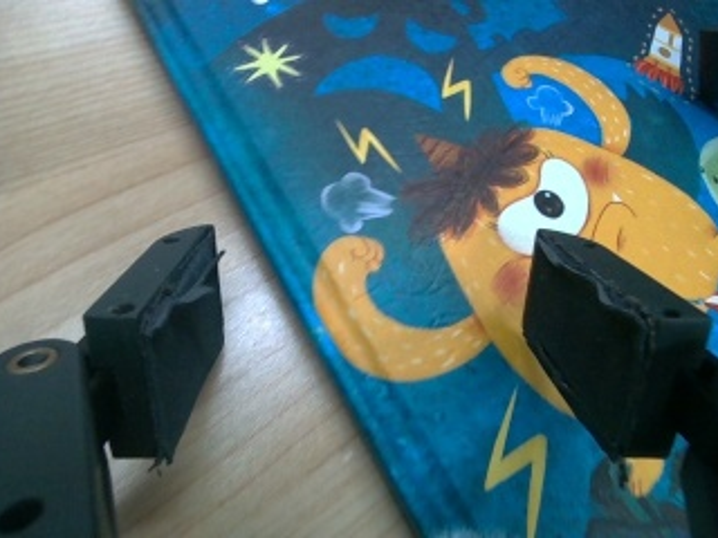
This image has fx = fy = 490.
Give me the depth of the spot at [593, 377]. About 8.0 centimeters
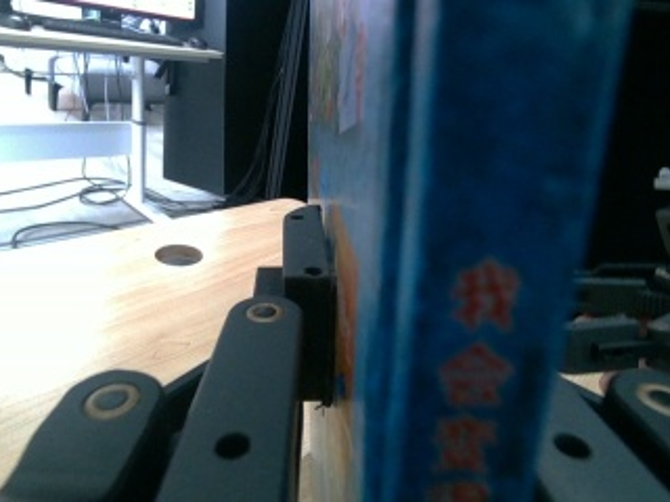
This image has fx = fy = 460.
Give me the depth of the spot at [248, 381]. About 6.2 centimeters
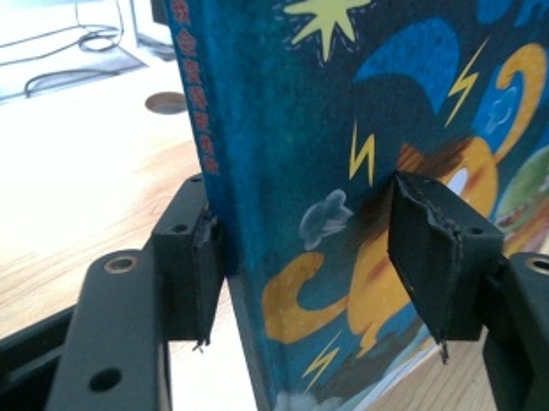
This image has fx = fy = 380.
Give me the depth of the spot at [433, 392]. About 20.7 centimeters
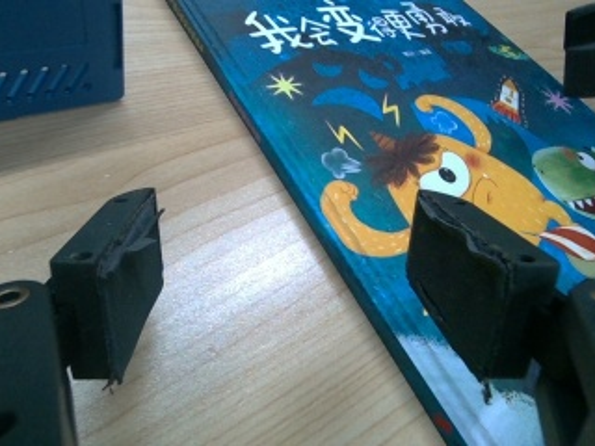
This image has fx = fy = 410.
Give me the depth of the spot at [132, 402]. About 10.3 centimeters
